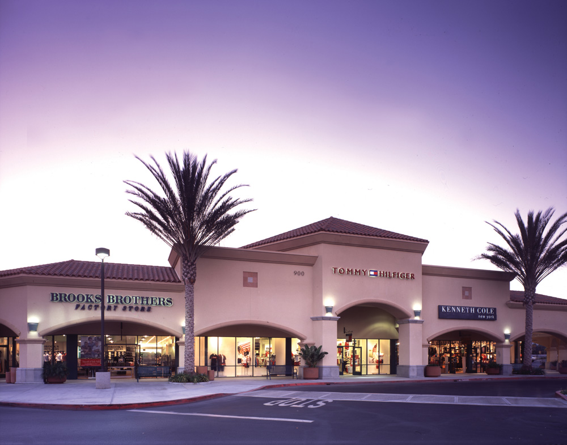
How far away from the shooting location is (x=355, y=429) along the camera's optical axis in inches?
551

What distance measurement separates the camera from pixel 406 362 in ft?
112

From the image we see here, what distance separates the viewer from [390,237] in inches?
1336

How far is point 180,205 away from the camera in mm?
27516

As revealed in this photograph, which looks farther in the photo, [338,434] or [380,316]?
[380,316]

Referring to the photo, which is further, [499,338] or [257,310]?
[499,338]

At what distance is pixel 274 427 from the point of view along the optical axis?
14336 mm

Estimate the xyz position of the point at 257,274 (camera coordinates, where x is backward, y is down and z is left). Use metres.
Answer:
(-31.66, 2.83, 1.40)

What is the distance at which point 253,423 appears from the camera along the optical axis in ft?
49.3

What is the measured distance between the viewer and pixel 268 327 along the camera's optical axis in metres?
33.8

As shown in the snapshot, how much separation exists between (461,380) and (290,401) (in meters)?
16.8

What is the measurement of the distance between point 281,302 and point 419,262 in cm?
916

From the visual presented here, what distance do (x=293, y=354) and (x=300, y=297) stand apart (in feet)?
13.9

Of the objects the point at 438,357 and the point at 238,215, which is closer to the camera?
the point at 238,215

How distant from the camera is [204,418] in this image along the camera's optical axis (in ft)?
52.3

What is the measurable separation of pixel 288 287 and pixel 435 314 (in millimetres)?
10244

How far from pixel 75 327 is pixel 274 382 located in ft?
35.8

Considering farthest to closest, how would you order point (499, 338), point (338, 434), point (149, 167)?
point (499, 338)
point (149, 167)
point (338, 434)

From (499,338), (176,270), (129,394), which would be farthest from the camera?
(499,338)

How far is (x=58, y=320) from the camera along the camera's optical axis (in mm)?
27641

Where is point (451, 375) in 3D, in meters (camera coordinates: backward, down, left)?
(-36.62, 9.61, -10.52)

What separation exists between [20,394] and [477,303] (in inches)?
1097

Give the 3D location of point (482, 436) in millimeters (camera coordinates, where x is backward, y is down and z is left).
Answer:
(-13172, 4839, -4500)
